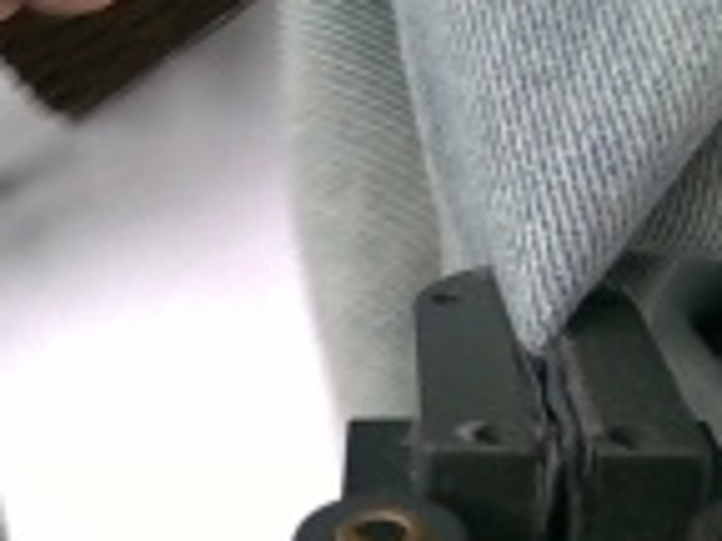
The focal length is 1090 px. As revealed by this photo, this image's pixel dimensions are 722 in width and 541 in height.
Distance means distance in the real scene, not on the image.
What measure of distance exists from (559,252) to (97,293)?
29.2 cm

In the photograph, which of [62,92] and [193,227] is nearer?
[193,227]

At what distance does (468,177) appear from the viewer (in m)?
0.12

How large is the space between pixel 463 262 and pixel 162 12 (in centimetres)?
32.9

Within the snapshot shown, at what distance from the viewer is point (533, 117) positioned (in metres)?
0.10

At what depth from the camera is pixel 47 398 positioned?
34.7 cm

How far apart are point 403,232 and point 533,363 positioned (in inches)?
2.32

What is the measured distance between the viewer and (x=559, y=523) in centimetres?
8.4

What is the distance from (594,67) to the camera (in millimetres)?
98

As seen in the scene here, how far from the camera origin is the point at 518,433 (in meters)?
0.08

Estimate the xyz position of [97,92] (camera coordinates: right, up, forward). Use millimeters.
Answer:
(-104, 71, 439)

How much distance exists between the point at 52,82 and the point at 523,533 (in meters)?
0.39

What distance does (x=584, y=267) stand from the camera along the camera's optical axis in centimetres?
9.8

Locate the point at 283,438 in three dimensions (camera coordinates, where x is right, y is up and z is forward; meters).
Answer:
(-0.020, -0.044, 0.289)

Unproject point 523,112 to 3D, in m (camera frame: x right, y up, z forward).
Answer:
(0.015, 0.015, 0.103)

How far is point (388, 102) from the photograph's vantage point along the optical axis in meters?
0.15

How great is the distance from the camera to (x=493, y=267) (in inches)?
4.32

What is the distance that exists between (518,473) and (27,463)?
28.2cm

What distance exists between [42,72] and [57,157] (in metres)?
0.03

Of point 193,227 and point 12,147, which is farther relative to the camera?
point 12,147
